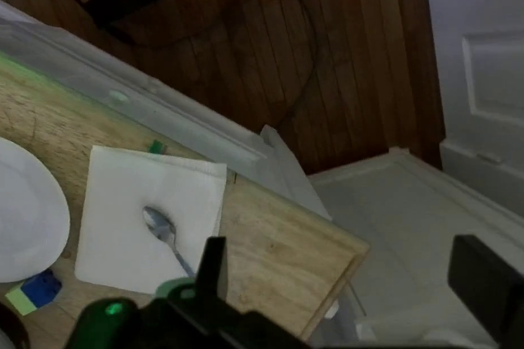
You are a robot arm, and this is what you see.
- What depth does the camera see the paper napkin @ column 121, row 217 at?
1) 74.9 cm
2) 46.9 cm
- 2
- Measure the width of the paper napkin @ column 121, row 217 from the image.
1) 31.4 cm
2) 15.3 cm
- 2
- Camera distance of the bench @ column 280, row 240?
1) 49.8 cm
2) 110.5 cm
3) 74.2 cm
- 1
